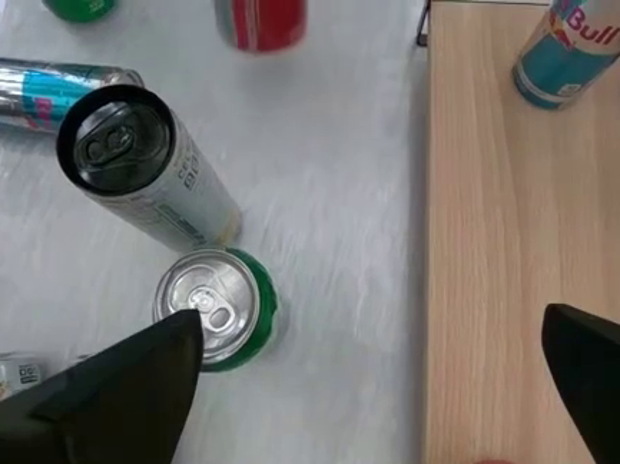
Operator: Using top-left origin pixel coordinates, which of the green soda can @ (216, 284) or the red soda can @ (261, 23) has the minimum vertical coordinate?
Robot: the red soda can
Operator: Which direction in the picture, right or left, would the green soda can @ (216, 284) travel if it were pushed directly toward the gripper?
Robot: right
